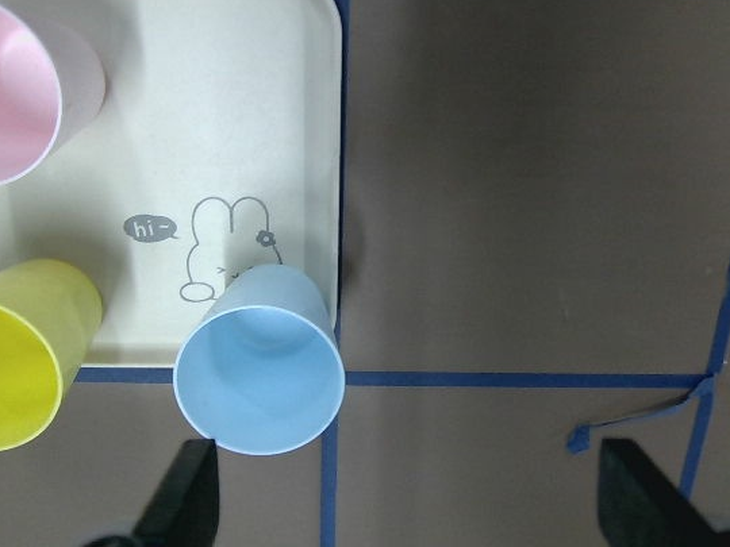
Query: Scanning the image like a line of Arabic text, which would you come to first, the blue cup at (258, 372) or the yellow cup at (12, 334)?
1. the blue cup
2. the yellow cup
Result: 1
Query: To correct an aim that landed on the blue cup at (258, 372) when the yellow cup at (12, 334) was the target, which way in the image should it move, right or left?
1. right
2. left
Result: 2
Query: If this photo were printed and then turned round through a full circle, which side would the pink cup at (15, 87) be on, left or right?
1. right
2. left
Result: 2
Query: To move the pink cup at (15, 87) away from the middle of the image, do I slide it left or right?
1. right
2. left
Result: 2
